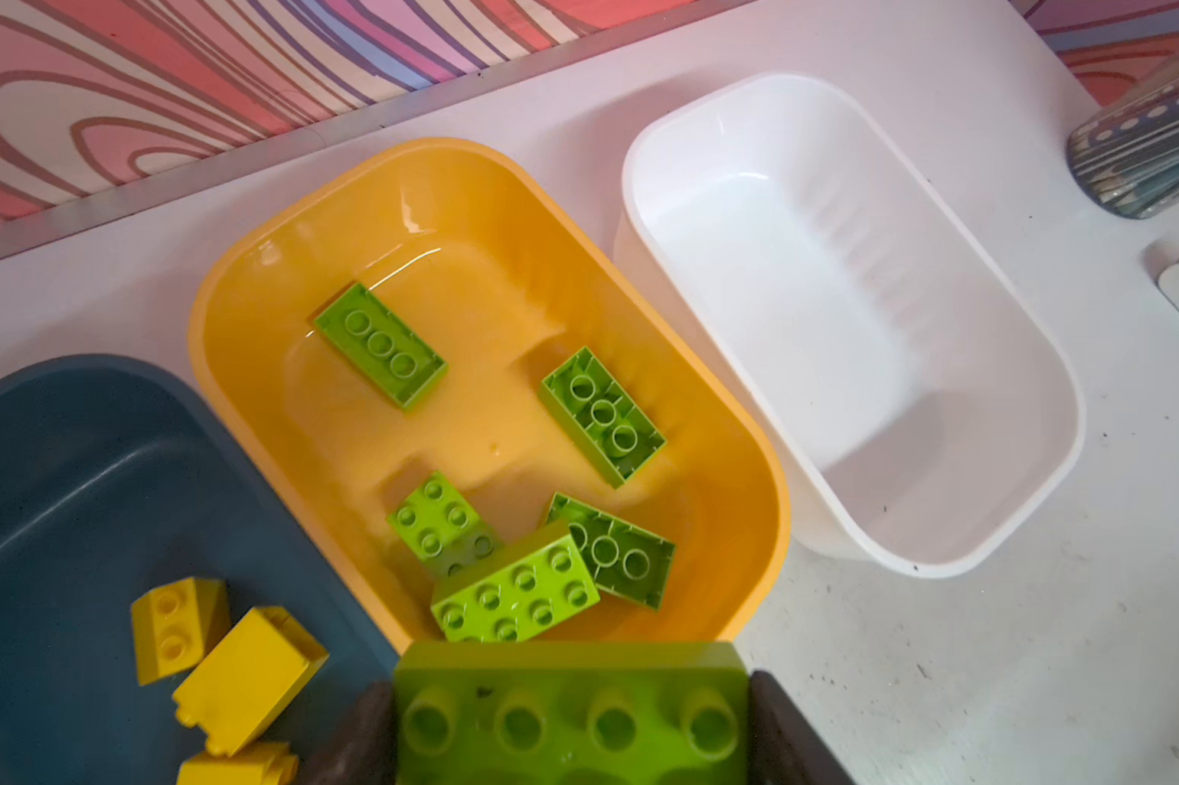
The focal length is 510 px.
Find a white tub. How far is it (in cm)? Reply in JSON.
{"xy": [849, 289], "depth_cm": 32.9}
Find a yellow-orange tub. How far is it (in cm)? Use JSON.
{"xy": [259, 289], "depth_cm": 23.0}
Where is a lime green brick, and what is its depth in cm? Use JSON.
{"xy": [571, 710], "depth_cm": 8.5}
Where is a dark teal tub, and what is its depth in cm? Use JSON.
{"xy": [53, 415], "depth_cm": 19.9}
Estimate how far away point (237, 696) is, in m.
0.20
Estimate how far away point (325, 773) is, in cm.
7.1
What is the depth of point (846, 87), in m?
0.39
